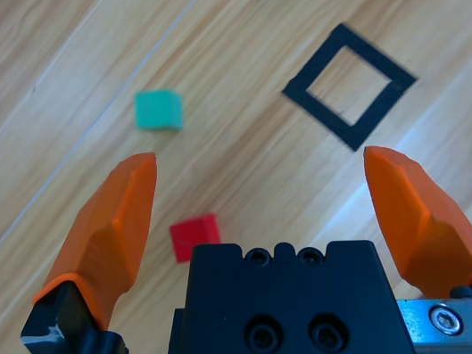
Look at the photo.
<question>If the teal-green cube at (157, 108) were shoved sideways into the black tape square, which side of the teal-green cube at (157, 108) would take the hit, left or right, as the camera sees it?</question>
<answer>right</answer>
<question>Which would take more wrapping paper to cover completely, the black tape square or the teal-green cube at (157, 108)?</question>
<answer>the black tape square</answer>
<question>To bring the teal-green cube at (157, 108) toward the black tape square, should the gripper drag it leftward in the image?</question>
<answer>no</answer>
